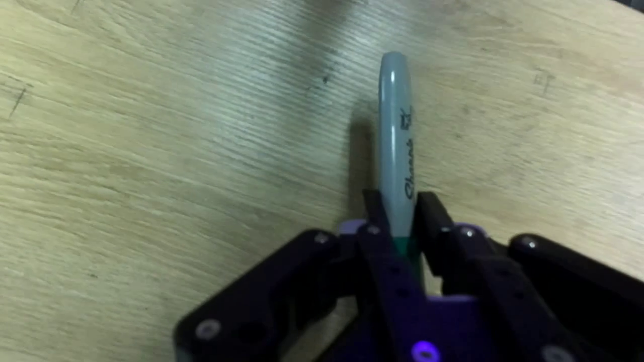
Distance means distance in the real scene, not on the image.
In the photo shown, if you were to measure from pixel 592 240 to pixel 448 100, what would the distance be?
0.12 meters

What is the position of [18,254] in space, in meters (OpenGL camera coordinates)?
(-0.154, -0.036, -0.186)

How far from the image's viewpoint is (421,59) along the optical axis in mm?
227

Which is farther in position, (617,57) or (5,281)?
(617,57)

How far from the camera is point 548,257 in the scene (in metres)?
0.11

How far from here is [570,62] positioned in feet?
0.79

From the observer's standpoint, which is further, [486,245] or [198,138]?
[198,138]

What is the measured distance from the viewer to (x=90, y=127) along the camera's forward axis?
19.8cm

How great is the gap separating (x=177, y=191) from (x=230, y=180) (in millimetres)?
28

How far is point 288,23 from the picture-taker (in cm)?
21.9

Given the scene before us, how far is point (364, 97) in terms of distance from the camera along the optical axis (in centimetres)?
21.9

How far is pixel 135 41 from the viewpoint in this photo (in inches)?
8.12

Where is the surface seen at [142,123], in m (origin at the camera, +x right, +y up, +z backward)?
(-0.100, 0.032, -0.201)

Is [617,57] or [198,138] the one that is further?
[617,57]

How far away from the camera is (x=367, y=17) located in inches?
8.88

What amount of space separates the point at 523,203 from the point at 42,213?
0.878ft

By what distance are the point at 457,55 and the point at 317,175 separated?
0.12 m

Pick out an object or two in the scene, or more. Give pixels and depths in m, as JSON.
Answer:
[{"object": "Sharpie marker", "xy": [395, 125], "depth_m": 0.169}]
